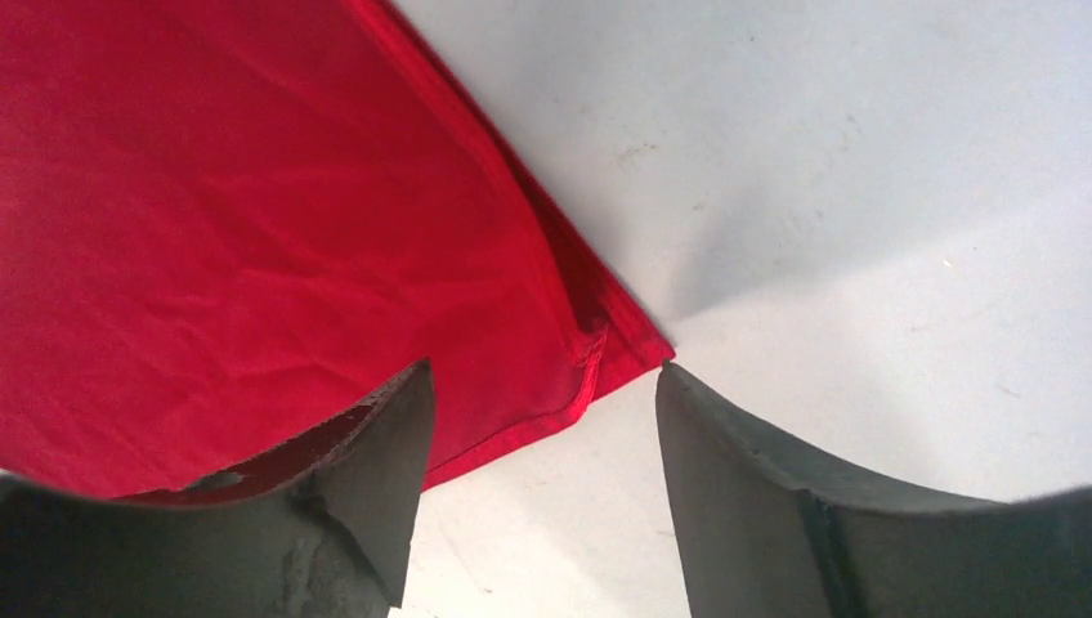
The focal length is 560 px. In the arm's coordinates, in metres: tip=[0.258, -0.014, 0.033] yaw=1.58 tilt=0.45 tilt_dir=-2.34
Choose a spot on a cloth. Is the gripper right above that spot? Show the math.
Cloth: at (282, 225)
Where the gripper would land: (570, 325)
Offset right in the picture ≈ -0.103 m
Offset up in the picture ≈ 0.016 m
Picture right, in the arm's axes = (cos(yaw), sin(yaw)) = (cos(1.58), sin(1.58)) = (-0.009, 1.000)
Picture up, in the arm's axes = (-sin(yaw), cos(yaw)) = (-1.000, -0.009)
Move = offset right · picture right + offset up · picture up = -0.103 · (-0.009, 1.000) + 0.016 · (-1.000, -0.009) = (-0.015, -0.103) m
Goal = tip + move = (0.258, -0.014) + (-0.015, -0.103) = (0.243, -0.117) m
Distance to move = √((-0.015)² + (-0.103)²) = 0.104 m
Lined up (within 0.02 m)? 0.104 ≥ 0.02, so no
